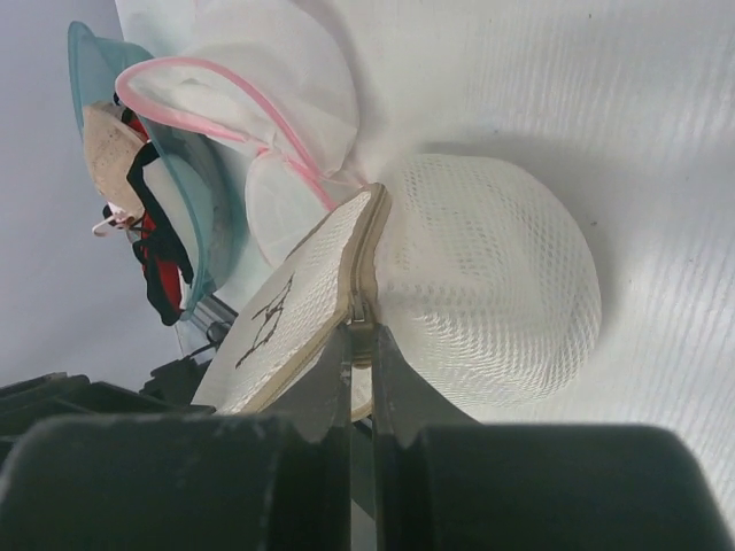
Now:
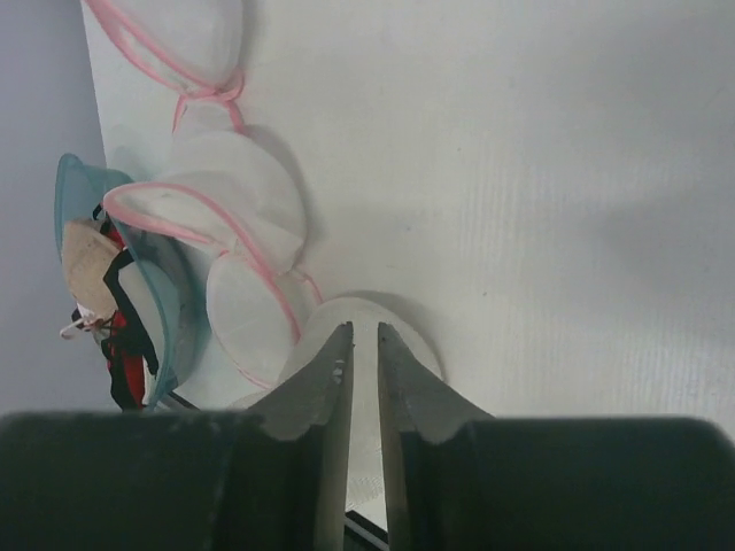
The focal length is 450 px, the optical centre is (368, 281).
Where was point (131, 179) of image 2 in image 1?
[151, 55]
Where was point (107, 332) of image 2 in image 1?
[138, 234]
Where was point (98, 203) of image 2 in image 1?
[114, 89]
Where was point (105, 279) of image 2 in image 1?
[128, 177]
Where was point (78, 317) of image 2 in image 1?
[109, 214]
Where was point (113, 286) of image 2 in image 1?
[138, 185]
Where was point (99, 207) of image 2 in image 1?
[116, 94]
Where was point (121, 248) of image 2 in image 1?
[145, 140]
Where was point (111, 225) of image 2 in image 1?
[133, 114]
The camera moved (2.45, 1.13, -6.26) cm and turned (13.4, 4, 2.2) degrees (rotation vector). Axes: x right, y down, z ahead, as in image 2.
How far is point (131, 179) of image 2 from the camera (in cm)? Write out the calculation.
Match in image 1: (151, 55)
Lens distortion: small
Without the rotation = (151, 55) rotated by (-13.4, -4, -2.2) degrees = (124, 178)
Disparity in x = 124 - 131 = -7 px, too small to triangulate
Depth: about 64.1 cm
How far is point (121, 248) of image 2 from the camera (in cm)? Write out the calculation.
Match in image 1: (145, 140)
Lens distortion: small
Without the rotation = (145, 140) rotated by (-13.4, -4, -2.2) degrees = (112, 256)
Disparity in x = 112 - 121 = -9 px, too small to triangulate
Depth: about 57.9 cm
